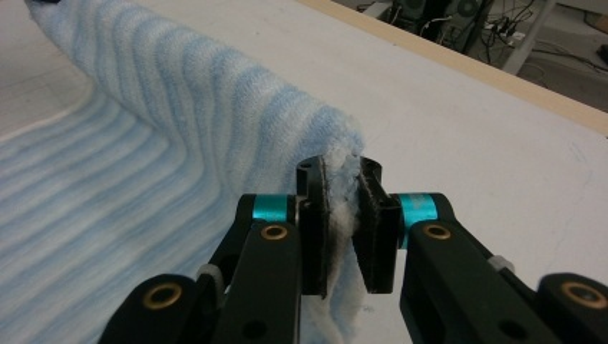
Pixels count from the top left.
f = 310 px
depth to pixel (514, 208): 196 millimetres.
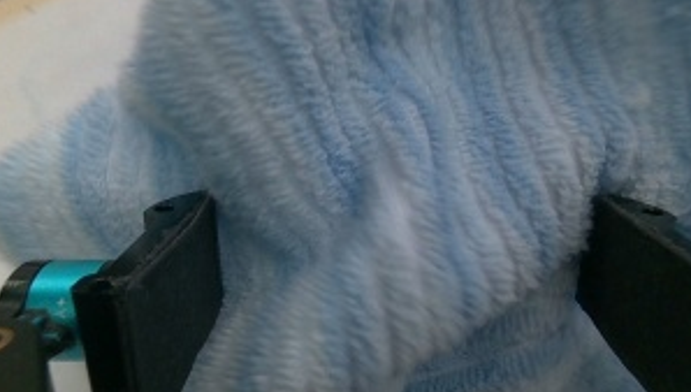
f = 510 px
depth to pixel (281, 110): 87 millimetres.
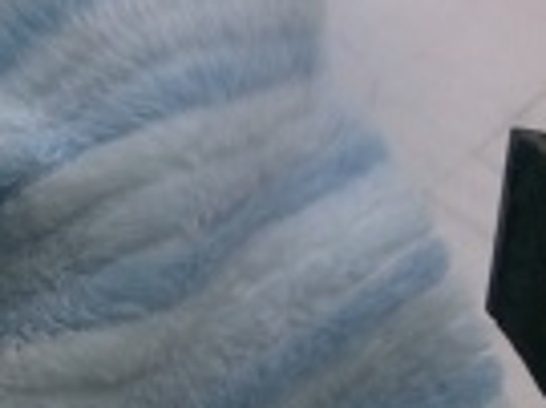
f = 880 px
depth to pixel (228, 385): 115 millimetres.
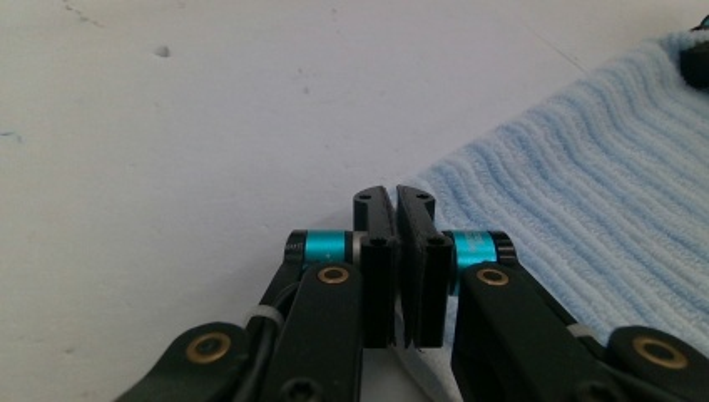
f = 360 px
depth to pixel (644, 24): 250 millimetres.
